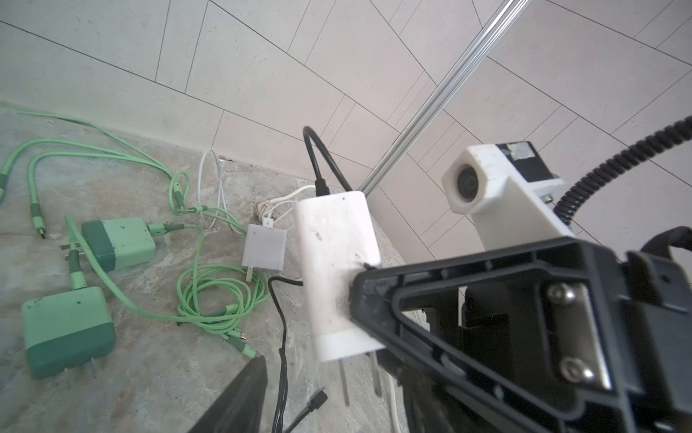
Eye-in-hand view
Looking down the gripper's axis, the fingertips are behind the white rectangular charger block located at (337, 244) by 2.0 centimetres.
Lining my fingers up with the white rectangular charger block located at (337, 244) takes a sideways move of 0.2 centimetres to the right.
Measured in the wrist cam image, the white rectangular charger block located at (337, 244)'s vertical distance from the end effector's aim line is 4.1 centimetres up.
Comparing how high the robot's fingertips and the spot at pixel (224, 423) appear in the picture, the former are higher.
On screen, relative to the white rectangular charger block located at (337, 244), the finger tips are lower.
